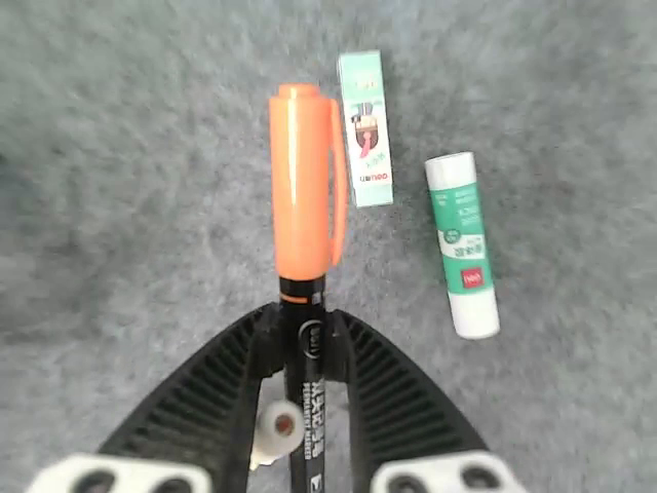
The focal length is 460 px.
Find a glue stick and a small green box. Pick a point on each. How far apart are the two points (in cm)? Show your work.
Glue stick: at (462, 244), depth ≈ 19.7 cm
Small green box: at (365, 128), depth ≈ 18.6 cm
Gap in the image plane ≈ 6.3 cm
Depth gap = 19.7 - 18.6 = 1.1 cm
Total distance = sqrt(gap in the image plane^2 + depth gap^2) = sqrt(6.3^2 + 1.1^2) = 6.4 cm
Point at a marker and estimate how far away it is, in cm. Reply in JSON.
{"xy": [305, 195], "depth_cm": 11.2}
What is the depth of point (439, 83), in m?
0.202
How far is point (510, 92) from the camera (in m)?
0.207
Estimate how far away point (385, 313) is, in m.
0.216
